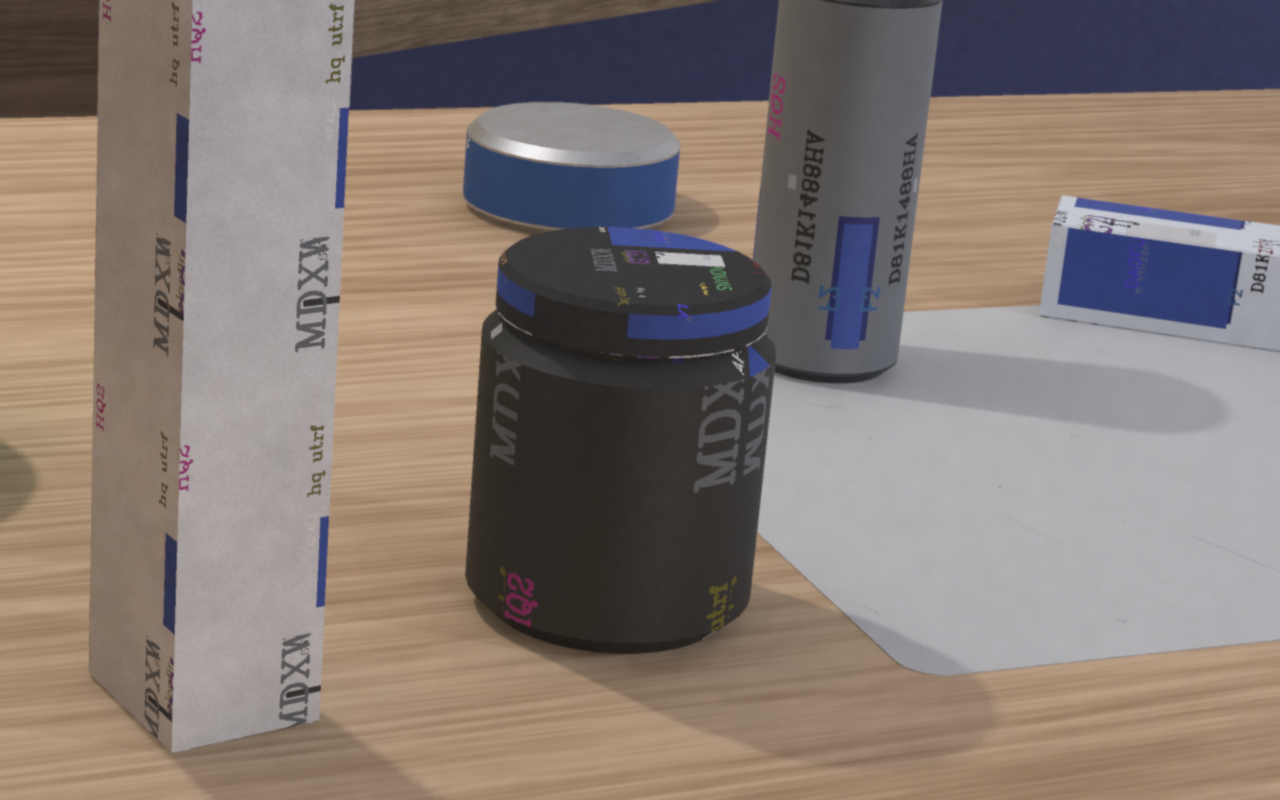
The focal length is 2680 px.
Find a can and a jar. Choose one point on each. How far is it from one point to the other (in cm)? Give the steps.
Can: pixel (570, 167), depth: about 102.5 cm
Jar: pixel (620, 438), depth: about 66.3 cm
Offset in the image plane: about 10.1 cm
Depth offset = 102.5 - 66.3 = 36.2 cm
Total distance = sqrt(offset in the image plane^2 + depth offset^2) = sqrt(10.1^2 + 36.2^2) = 37.6 cm
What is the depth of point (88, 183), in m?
1.05
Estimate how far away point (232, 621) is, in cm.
61.6
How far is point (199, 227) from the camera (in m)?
0.58
